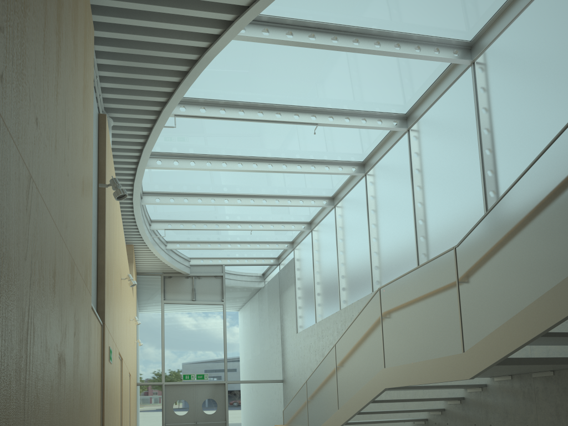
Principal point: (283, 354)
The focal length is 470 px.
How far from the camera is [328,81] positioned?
23.0ft

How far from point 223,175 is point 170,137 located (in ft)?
5.86

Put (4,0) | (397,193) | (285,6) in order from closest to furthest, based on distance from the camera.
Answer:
(4,0) → (285,6) → (397,193)

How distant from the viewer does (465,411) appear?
22.0 ft

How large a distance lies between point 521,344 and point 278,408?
489 inches

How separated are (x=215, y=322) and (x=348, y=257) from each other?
6.20 metres

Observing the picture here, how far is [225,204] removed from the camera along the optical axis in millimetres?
10670

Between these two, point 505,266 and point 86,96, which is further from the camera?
point 505,266

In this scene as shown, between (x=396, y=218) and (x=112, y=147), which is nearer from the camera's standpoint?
(x=112, y=147)

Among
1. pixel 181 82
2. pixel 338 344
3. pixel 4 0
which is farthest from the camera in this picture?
pixel 338 344

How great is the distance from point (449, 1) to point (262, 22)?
228 cm

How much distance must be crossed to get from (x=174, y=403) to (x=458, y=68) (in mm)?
11543

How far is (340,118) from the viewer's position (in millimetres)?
7834

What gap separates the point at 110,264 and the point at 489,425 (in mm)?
5069

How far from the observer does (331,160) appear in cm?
952

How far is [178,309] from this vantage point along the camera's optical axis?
599 inches

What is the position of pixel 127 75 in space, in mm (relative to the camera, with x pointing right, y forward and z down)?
(-1892, 5709, -3372)

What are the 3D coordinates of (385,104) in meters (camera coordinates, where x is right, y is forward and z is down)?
(1.66, 7.73, -4.09)

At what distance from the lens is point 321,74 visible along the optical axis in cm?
681

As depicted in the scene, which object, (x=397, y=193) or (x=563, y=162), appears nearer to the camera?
(x=563, y=162)

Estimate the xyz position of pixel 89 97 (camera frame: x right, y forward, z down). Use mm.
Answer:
(-1351, 3275, -1780)

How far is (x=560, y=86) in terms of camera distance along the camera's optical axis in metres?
5.16

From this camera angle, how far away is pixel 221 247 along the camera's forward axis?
554 inches
